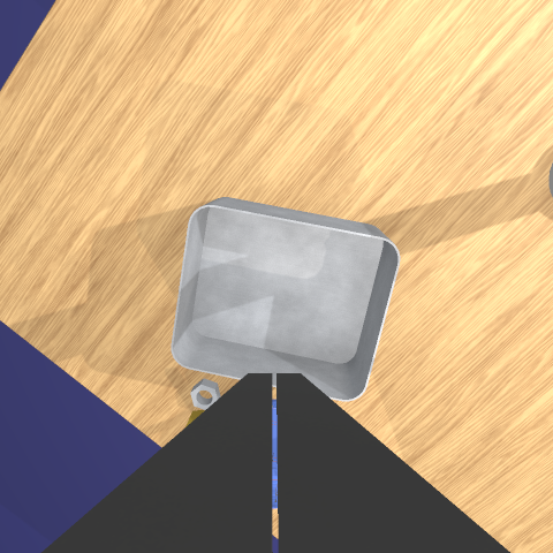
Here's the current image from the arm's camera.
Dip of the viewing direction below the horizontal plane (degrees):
75
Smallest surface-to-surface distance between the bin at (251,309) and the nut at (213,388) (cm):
5.5
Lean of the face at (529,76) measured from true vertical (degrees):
90
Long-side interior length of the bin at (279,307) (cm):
20.3
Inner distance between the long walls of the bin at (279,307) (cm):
17.1
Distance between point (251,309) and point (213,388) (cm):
11.1
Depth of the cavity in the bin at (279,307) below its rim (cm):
8.8
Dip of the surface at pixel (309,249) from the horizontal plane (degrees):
0
